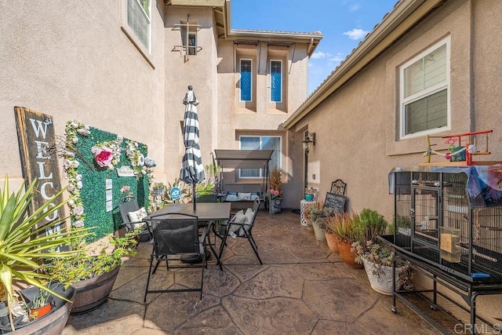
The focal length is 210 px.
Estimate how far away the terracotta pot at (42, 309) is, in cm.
201.4
